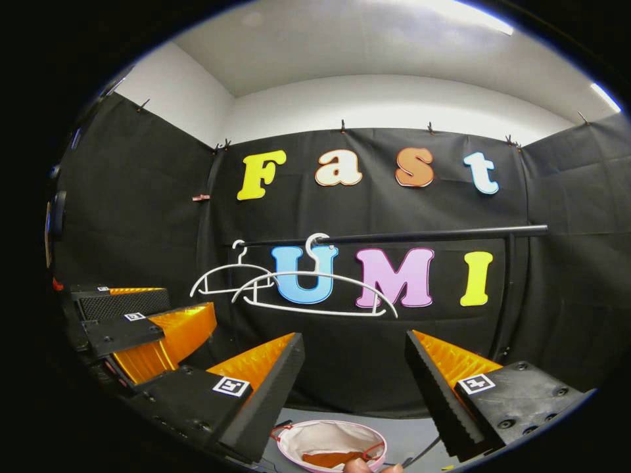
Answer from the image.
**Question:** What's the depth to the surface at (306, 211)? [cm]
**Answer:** 100.1

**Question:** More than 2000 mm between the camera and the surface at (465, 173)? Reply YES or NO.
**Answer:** NO

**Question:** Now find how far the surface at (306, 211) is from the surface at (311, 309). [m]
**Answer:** 0.524

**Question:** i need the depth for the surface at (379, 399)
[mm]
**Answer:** 799

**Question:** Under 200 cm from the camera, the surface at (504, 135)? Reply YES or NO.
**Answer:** YES

